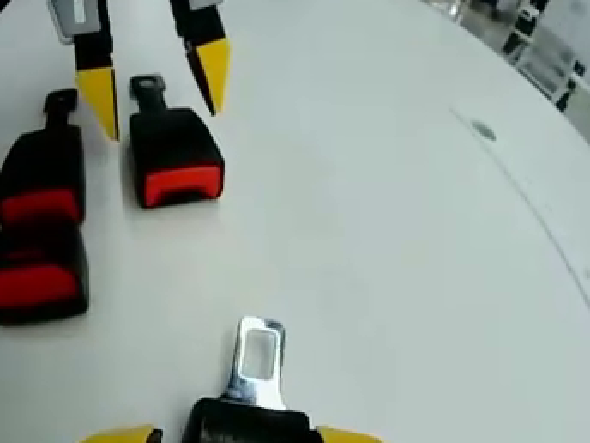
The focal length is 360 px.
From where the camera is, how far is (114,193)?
0.671 ft

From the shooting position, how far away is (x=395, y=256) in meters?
0.23

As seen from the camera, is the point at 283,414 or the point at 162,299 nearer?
the point at 283,414

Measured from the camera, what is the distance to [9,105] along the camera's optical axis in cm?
23.4

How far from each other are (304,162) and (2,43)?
0.40 meters

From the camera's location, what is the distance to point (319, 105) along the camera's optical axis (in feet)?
1.09

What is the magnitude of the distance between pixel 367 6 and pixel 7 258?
0.82 m

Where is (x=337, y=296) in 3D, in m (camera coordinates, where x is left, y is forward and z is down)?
(-0.024, 0.203, 0.041)

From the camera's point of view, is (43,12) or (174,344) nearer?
(174,344)

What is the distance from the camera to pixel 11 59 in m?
0.28

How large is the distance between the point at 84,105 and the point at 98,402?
23.2 centimetres

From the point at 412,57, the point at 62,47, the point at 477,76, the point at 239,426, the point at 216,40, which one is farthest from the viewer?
the point at 477,76

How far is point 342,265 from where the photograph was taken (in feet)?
0.72

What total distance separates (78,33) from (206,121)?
12.8 cm

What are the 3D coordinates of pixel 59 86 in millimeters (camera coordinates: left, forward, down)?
(204, 264, -129)

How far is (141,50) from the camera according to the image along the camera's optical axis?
33.1cm

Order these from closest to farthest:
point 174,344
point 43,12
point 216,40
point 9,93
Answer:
point 174,344, point 216,40, point 9,93, point 43,12

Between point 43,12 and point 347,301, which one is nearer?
point 347,301

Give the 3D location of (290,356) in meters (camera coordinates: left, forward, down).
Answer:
(0.001, 0.173, 0.066)

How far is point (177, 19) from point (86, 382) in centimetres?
20.5

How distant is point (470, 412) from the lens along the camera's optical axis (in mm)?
179

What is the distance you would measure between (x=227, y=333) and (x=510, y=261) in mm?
246

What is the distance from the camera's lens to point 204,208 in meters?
0.22
